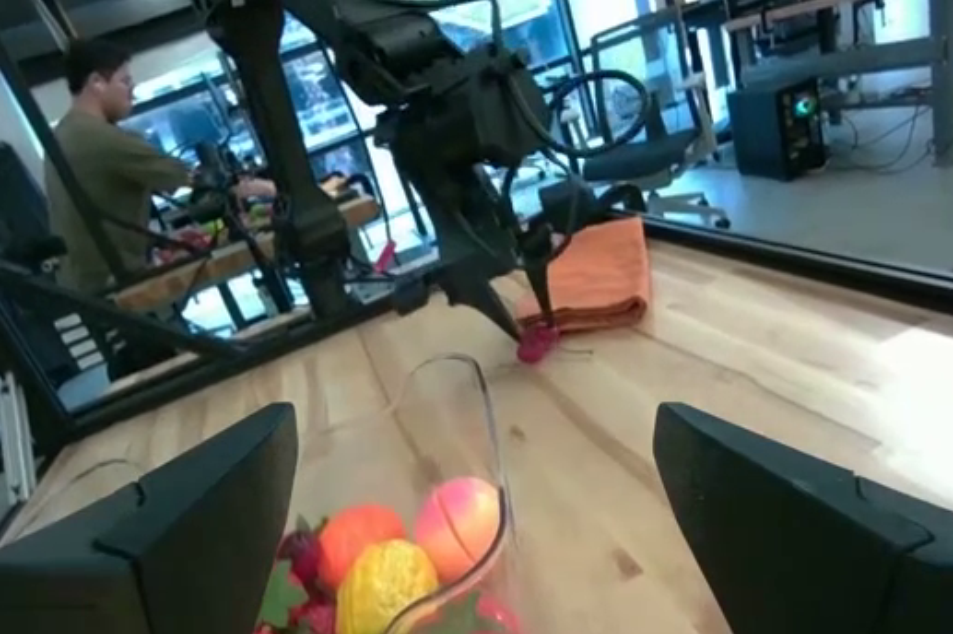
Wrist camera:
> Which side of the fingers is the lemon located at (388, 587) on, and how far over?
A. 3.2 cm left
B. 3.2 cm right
A.
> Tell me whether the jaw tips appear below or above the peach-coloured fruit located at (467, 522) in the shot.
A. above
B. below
A.
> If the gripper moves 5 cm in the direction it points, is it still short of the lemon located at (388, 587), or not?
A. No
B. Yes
B.
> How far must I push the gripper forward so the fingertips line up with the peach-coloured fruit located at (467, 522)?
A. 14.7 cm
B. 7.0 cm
A.
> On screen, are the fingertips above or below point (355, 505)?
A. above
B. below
A.
